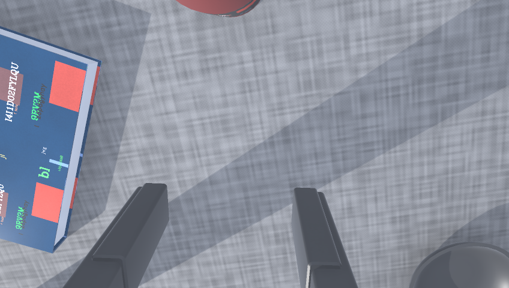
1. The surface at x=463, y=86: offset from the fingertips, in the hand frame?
Right: 145 millimeters; up: 20 millimeters; forward: 124 millimeters.
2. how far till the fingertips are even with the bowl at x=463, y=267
Around 120 millimeters.
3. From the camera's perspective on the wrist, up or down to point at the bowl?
Down.
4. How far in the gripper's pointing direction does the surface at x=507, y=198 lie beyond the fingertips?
Around 124 millimeters.
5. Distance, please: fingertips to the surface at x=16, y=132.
Around 178 millimeters.
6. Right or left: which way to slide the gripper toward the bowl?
Right.
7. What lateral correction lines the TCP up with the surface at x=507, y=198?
Right: 193 millimeters.
